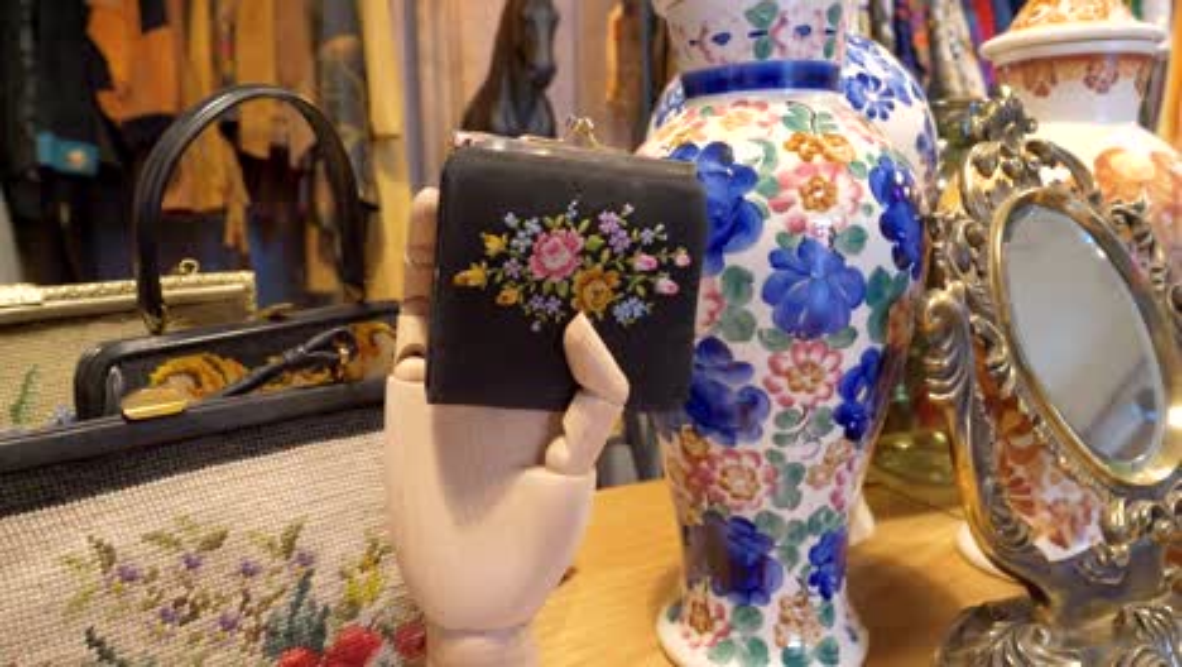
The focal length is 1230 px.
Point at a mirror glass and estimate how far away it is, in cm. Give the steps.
Pixel: (1082, 334)
Endpoints: (1024, 205), (1137, 458)
Size in pixels = sqrt((1137 - 1024)^2 + (458 - 205)^2) = 277 px
Actual size ≈ 14.3 cm
Depth = focal length * actual size / size in pixels = 1230 * 14.3 / 277 = 63.5 cm
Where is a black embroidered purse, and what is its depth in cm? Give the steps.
Pixel: (561, 271)
Endpoints: (433, 317), (705, 221)
Size in pixels = sqrt((705 - 433)^2 + (317 - 221)^2) = 288 px
Actual size ≈ 11.0 cm
Depth = focal length * actual size / size in pixels = 1230 * 11.0 / 288 = 47.0 cm
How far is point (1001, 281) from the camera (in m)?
0.602
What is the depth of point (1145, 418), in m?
0.633
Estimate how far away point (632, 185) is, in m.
0.468
